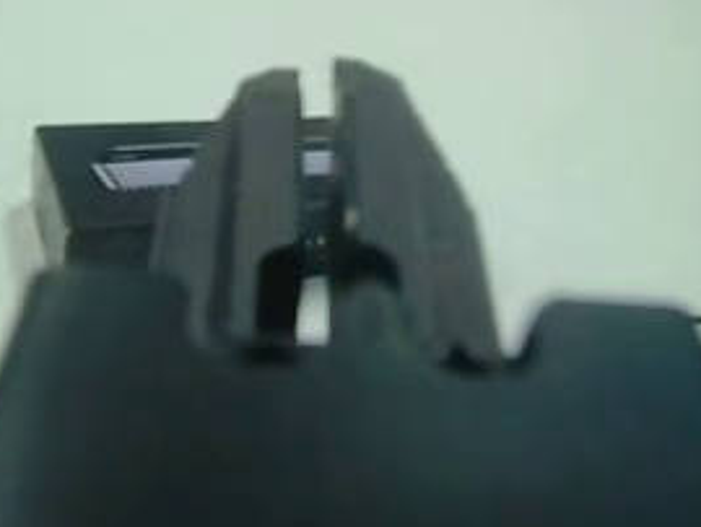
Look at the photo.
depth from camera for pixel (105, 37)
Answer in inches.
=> 13.1
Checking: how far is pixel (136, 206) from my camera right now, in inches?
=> 7.6
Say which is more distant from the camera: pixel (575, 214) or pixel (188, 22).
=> pixel (188, 22)
